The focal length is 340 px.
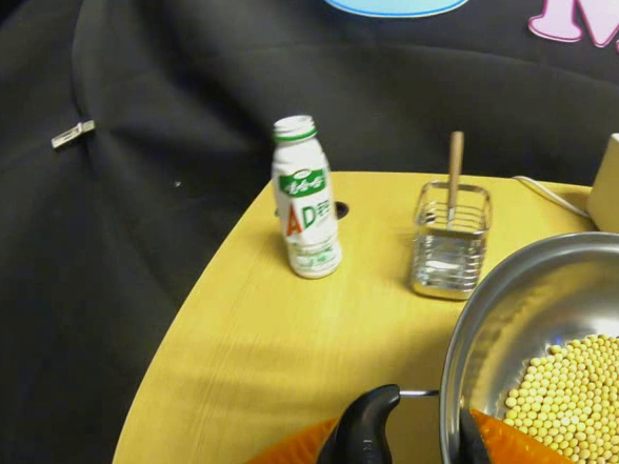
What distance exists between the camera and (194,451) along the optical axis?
0.713ft

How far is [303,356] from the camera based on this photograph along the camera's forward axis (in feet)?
0.987

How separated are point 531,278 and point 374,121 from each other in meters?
0.557

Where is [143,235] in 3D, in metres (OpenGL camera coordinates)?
(-0.370, 0.003, -0.684)

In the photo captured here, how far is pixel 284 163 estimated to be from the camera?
12.46 inches

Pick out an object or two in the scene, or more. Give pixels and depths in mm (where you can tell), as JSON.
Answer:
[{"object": "white bottle", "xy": [305, 197], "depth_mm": 329}, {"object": "wire basket", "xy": [450, 243]}]

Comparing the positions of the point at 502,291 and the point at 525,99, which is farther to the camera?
the point at 525,99

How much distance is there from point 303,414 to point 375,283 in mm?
187

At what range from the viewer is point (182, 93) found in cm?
60.7

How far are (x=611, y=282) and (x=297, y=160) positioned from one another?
28.7 cm

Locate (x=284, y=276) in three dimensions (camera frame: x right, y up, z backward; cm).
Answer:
(-3.1, -5.8, -40.5)

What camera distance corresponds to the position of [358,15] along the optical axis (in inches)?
19.79

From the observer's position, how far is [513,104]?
1.825ft

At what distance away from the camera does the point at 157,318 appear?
2.279ft

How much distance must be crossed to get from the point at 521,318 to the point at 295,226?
0.777 ft

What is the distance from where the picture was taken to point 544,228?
1.397ft

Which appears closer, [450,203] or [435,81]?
[450,203]

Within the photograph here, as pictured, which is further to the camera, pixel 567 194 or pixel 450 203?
pixel 567 194
